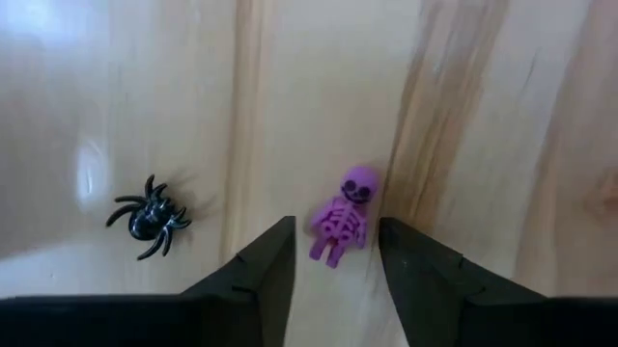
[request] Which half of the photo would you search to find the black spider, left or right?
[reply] Left
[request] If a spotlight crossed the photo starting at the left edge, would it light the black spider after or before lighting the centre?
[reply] Before
